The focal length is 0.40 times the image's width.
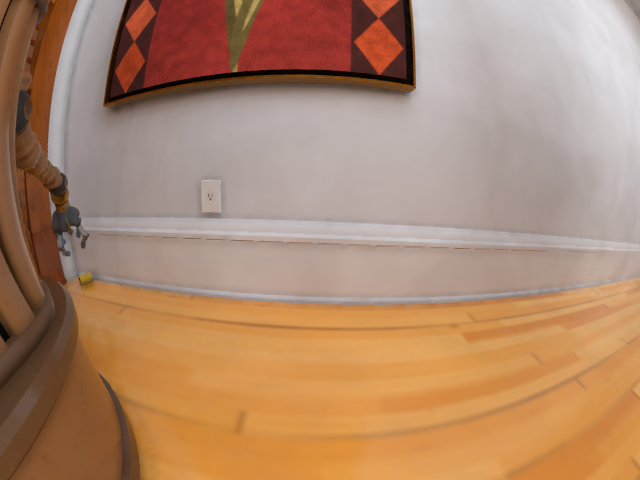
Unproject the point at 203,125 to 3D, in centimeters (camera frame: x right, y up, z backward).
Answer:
(-38.6, 37.9, -73.2)

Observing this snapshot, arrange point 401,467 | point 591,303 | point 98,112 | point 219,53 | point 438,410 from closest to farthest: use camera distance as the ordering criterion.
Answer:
point 401,467 → point 438,410 → point 219,53 → point 98,112 → point 591,303

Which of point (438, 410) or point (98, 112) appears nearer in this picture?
point (438, 410)

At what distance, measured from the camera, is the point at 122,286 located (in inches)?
33.16

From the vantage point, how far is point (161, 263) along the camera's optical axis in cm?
84.0

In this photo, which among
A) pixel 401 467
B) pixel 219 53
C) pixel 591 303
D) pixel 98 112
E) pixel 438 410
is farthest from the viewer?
pixel 591 303

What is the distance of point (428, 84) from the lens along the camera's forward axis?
700 millimetres

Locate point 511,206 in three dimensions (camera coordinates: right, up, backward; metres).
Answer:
(0.758, 0.133, -0.813)

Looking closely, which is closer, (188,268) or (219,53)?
(219,53)

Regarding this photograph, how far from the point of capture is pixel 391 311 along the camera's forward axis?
0.83 m

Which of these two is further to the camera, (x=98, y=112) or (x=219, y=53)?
(x=98, y=112)

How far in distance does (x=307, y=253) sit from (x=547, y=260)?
110.1 centimetres

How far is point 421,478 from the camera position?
271 millimetres

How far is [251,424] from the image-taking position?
389 millimetres

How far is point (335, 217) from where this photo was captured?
82.2 cm

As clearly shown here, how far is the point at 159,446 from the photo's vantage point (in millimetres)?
290

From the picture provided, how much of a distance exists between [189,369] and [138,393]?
0.477 feet

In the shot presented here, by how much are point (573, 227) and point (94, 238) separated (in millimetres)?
2252

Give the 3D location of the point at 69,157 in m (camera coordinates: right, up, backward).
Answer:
(-1.140, 0.376, -0.724)

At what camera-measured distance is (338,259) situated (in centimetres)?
84.1

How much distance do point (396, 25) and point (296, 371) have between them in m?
1.05

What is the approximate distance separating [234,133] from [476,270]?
100.0 cm

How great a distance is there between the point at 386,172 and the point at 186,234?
702 millimetres
